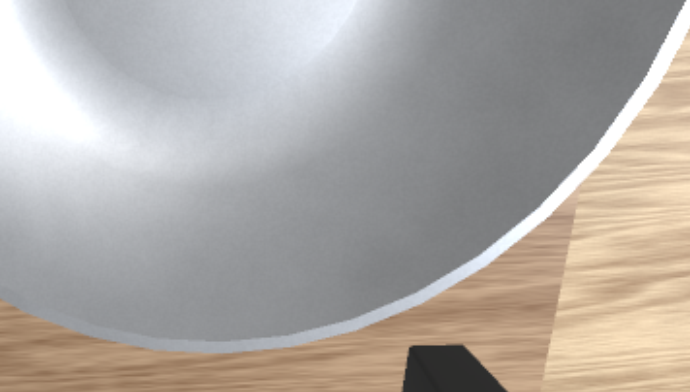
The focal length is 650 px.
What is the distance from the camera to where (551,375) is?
213mm

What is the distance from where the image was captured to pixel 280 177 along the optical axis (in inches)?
6.33

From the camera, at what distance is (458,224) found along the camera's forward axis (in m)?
0.15

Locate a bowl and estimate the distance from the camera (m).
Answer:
(225, 33), 0.153 m

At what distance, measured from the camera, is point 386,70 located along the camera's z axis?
0.536ft

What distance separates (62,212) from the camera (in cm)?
13.9

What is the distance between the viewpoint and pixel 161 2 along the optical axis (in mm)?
147
